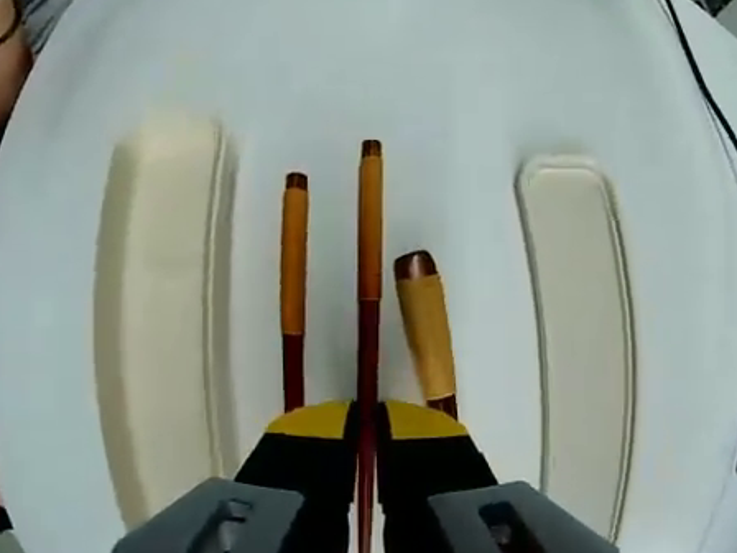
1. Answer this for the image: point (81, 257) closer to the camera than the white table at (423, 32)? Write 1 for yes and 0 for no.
1
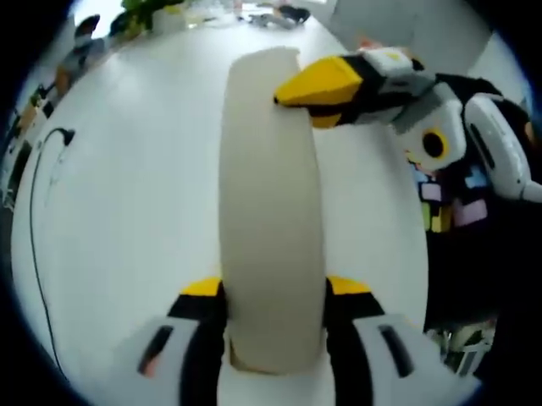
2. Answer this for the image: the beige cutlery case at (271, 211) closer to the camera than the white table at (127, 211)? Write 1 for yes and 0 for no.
1
